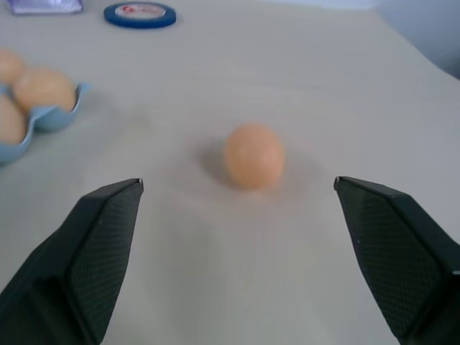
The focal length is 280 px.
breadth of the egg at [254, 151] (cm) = 3.8
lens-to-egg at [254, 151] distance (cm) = 17.5
